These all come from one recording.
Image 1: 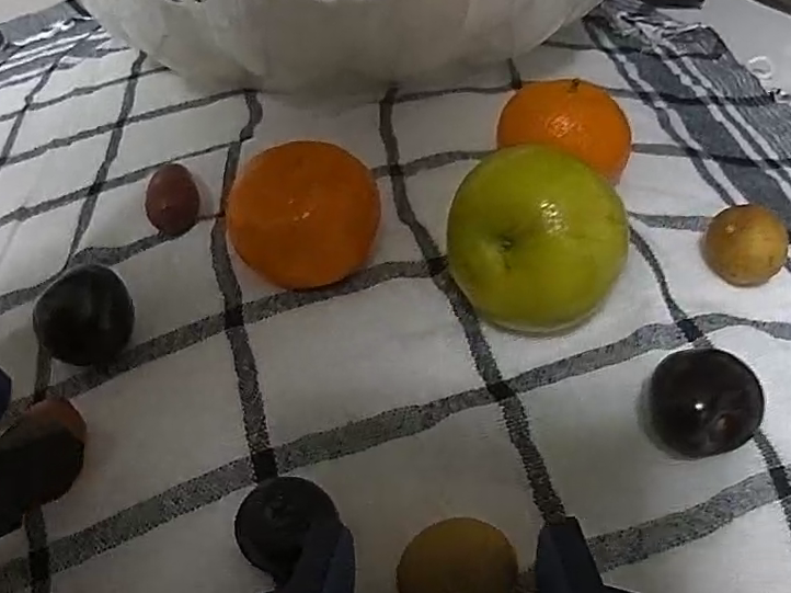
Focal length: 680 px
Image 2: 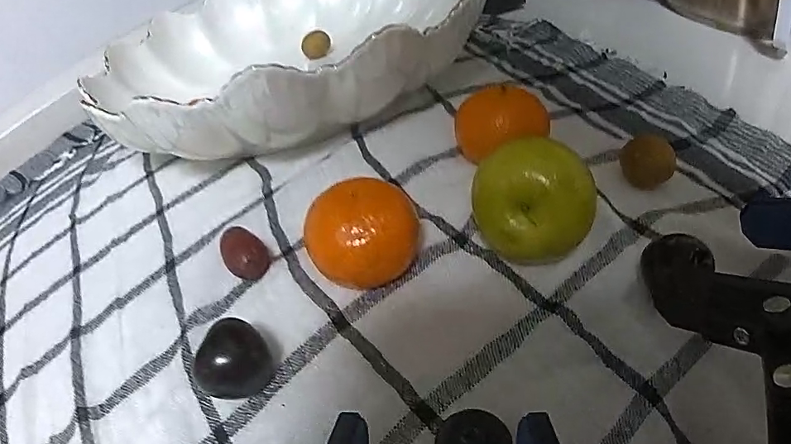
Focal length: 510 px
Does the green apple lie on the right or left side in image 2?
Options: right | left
right
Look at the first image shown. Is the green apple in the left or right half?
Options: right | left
right
